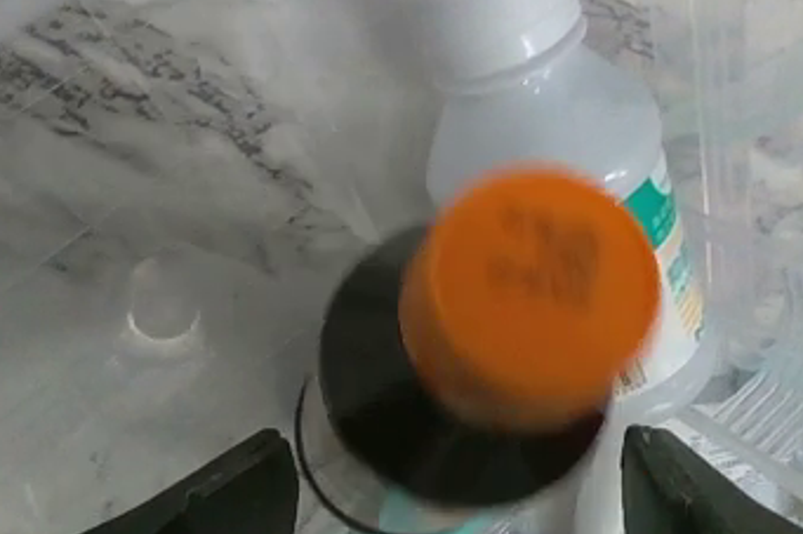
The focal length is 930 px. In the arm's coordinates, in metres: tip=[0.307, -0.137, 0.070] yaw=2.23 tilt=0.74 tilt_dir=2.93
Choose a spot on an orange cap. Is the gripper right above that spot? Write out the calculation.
Orange cap: at (488, 344)
Where the gripper would land: (308, 329)
Error right in the image ≈ -0.019 m (as if seen from straight overhead; perspective puts the point's pixel right of the landing spot)
Error up in the image ≈ 0.038 m
Image right, in the arm's axes = (cos(yaw), sin(yaw)) = (cos(2.23), sin(2.23)) = (-0.612, 0.790)
Image up, in the arm's axes = (-sin(yaw), cos(yaw)) = (-0.790, -0.612)
Move = error right × image right + error up × image up = -0.019 × (-0.612, 0.790) + 0.038 × (-0.790, -0.612) = (-0.018, -0.038) m
New position = tip + move = (0.307, -0.137) + (-0.018, -0.038) = (0.289, -0.175) m
Distance to move = √((-0.018)² + (-0.038)²) = 0.042 m
Lined up (within 0.02 m)? 0.042 ≥ 0.02, so no
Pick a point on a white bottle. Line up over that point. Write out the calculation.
White bottle: at (535, 85)
Where the gripper would land: (308, 329)
Error right in the image ≈ 0.029 m
Error up in the image ≈ 0.052 m
Image right, in the arm's axes = (cos(yaw), sin(yaw)) = (cos(2.23), sin(2.23)) = (-0.612, 0.790)
Image up, in the arm's axes = (-sin(yaw), cos(yaw)) = (-0.790, -0.612)
Move = error right × image right + error up × image up = 0.029 × (-0.612, 0.790) + 0.052 × (-0.790, -0.612) = (-0.059, -0.009) m
New position = tip + move = (0.307, -0.137) + (-0.059, -0.009) = (0.248, -0.146) m
Distance to move = √((-0.059)² + (-0.009)²) = 0.060 m
Lined up before the move (within 0.02 m)? 0.060 ≥ 0.02, so no
